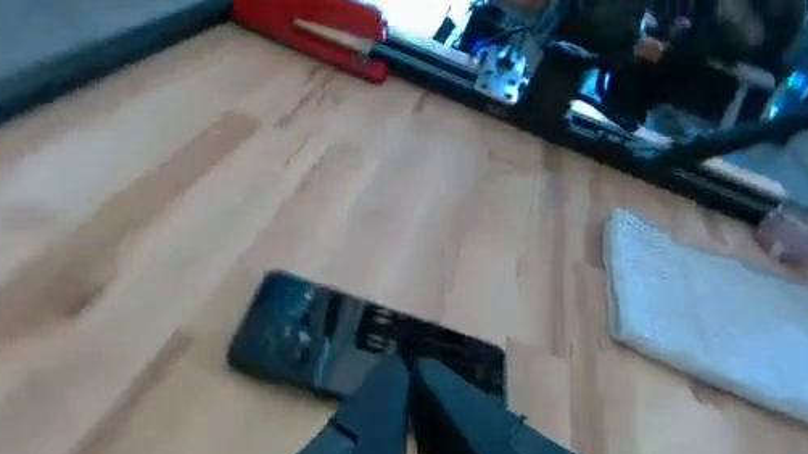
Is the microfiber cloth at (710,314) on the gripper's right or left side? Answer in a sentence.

The microfiber cloth lies to the gripper's right.

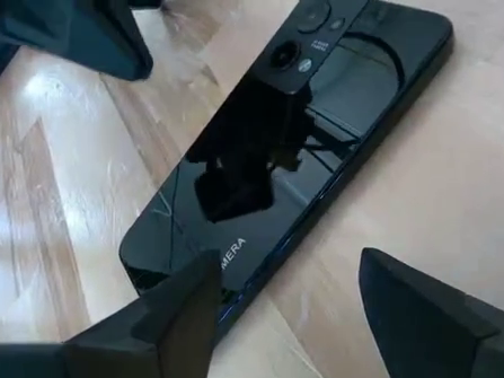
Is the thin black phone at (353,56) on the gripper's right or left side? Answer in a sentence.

The thin black phone lies to the gripper's right.

